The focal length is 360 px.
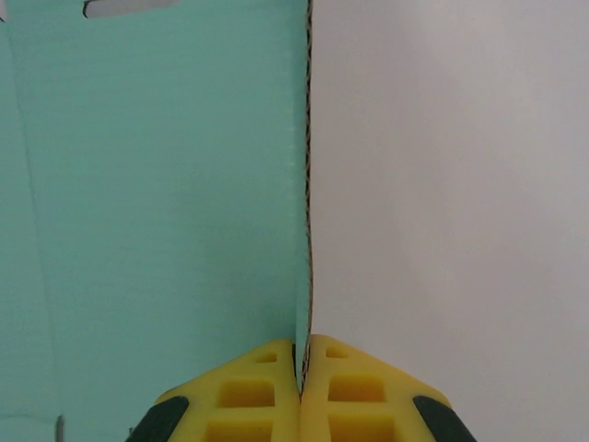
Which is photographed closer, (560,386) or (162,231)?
(162,231)

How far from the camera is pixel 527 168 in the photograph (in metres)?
0.218

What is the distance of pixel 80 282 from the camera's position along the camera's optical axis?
6.64 inches

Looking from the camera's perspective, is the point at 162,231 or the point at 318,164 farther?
the point at 318,164

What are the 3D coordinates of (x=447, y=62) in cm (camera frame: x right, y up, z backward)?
(8.9, 9.3, -20.9)

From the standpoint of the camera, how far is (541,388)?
0.688 ft

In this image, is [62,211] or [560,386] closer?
[62,211]

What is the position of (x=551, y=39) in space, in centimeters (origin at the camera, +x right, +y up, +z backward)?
(16.2, 11.5, -22.5)

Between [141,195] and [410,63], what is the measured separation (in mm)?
162

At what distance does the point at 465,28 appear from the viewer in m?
0.213

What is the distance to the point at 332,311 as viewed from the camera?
18.3cm

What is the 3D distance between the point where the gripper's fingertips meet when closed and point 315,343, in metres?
0.010

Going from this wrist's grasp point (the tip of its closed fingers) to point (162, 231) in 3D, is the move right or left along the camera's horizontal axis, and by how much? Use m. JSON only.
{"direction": "left", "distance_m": 0.061}

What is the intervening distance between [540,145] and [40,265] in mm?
286

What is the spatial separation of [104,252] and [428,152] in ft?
0.576

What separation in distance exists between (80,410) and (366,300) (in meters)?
0.153

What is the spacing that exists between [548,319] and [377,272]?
11.6cm

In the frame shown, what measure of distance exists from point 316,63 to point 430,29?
0.076 m

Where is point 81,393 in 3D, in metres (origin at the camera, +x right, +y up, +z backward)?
(-0.106, -0.085, -0.175)

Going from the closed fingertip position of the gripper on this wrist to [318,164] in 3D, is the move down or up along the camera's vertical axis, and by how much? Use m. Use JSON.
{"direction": "up", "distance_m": 0.065}

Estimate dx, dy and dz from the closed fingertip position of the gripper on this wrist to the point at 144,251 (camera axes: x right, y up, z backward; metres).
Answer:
(-0.070, 0.022, -0.068)

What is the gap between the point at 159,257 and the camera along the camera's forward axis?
161 mm

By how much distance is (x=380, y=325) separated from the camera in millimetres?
189

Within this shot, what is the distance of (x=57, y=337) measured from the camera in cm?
17.5

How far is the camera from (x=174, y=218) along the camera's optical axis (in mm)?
159
